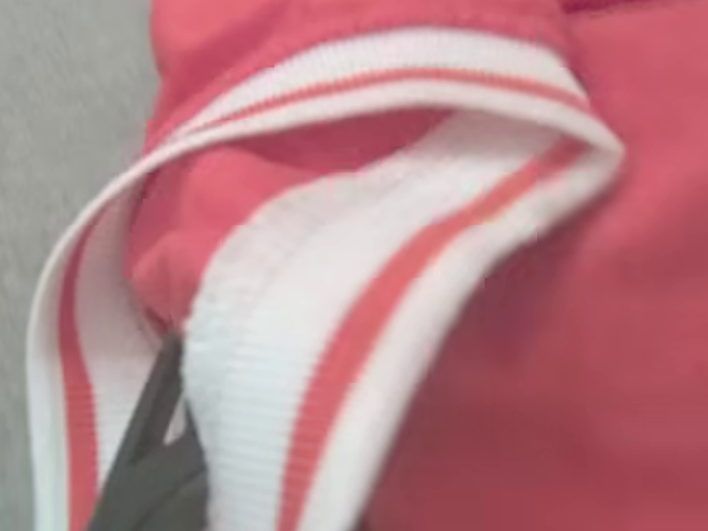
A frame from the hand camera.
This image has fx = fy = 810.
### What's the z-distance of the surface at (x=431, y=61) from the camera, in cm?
11

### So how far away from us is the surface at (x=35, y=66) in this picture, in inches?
7

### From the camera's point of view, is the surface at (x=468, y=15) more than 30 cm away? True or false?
false

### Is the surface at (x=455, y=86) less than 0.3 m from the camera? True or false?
true

